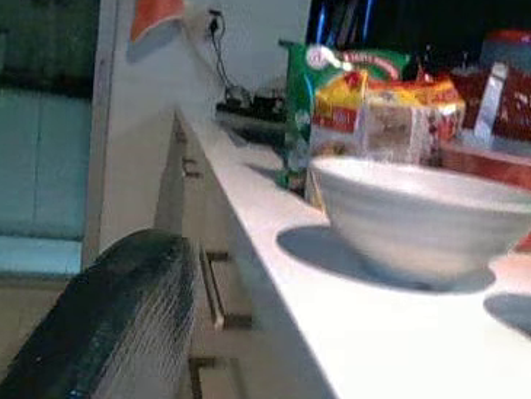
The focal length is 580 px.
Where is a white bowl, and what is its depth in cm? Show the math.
Location: (426, 224)
Edge pixels: (324, 207), (517, 242)
Span in pixels = √((517 - 324)² + (242 - 207)²) = 196 px
True span ≈ 12.4 cm
Distance from the camera = focal length × true span / span in pixels = 580 × 12.4 / 196 = 36.7 cm
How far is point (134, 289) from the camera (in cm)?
7.6
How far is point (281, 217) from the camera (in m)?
0.532
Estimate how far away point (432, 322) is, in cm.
32.5
